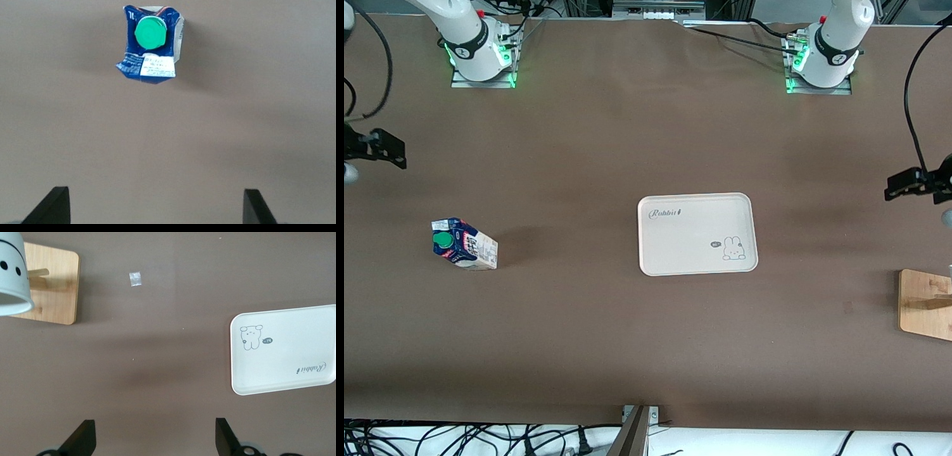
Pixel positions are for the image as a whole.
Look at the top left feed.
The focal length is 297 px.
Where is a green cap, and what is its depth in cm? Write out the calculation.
Position in the image: (149, 34)
Endpoints: (150, 15), (150, 50)
Size in the image = 50 − 15 = 35 px
Actual size ≈ 3.4 cm
Distance from the camera = focal length × actual size / size in the image = 297 × 3.4 / 35 = 28.9 cm
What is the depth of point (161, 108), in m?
0.518
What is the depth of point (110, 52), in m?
0.500
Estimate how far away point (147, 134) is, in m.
0.528
